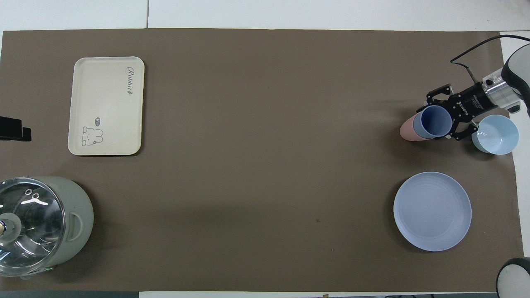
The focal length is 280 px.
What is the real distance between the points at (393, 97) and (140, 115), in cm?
77.5
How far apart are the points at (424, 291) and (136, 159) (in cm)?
92.4
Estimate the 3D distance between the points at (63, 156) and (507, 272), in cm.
107.6
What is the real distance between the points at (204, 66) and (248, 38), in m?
0.167
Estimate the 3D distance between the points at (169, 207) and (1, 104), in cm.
61.9
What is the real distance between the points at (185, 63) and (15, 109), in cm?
54.3
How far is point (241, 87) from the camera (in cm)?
88.3
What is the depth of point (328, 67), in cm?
88.6
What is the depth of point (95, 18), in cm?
91.4
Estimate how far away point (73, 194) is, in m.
0.761
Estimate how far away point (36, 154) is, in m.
0.850
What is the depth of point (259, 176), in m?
0.848
